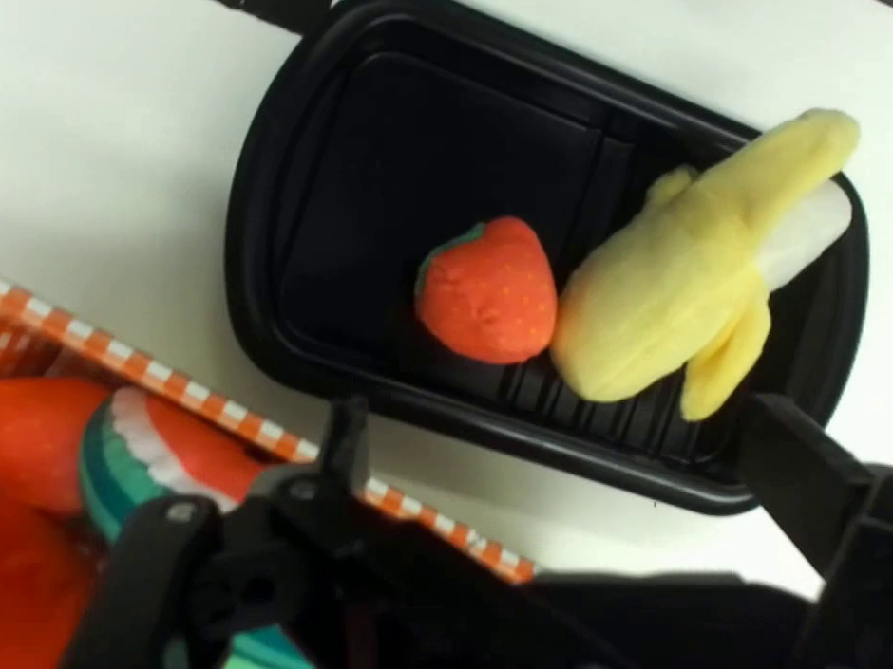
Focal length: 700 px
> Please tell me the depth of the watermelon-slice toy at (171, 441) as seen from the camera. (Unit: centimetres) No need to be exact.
19 cm
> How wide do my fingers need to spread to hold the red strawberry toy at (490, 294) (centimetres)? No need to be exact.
5 cm
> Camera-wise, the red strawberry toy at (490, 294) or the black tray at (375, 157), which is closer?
the red strawberry toy
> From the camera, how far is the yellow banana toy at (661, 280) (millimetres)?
239 mm
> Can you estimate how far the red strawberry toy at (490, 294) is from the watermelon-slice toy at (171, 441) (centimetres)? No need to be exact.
11 cm
